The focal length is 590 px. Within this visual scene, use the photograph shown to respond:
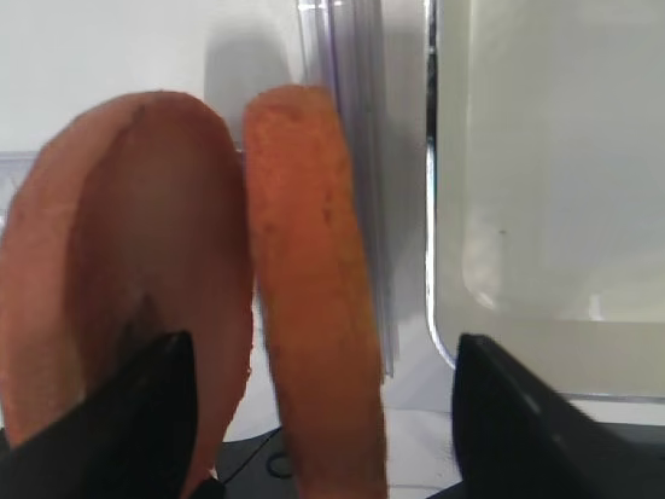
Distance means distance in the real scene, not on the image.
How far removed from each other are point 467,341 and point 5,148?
159 millimetres

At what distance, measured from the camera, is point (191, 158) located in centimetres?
13.5

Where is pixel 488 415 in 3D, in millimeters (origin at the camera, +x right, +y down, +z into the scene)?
(26, 27, 101)

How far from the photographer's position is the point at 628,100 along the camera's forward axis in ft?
0.510

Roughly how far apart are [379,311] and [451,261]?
0.030 meters

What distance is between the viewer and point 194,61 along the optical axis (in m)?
0.166

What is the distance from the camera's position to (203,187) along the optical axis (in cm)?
14.1

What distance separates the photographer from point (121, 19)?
16.2 cm

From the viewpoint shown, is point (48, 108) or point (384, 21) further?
point (48, 108)

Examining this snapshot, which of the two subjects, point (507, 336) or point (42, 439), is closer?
point (42, 439)

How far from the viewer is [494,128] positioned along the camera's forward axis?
0.164m

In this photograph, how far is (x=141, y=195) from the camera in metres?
0.114

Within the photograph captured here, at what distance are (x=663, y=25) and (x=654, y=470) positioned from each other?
0.381 feet

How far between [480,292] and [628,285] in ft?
0.141

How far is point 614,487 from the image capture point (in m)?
0.069

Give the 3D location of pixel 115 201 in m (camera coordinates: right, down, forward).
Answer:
(-0.039, -0.009, 0.106)

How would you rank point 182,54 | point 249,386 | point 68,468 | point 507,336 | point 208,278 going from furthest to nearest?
point 249,386
point 507,336
point 182,54
point 208,278
point 68,468

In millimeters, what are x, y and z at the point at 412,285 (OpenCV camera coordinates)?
(26, 12, 195)

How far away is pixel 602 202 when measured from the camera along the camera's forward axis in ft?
0.561

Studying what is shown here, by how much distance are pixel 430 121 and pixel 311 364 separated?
9.3 centimetres

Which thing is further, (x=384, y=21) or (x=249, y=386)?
(x=249, y=386)

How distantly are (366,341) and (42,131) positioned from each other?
0.143m

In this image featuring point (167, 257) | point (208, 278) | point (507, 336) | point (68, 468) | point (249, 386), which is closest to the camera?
point (68, 468)
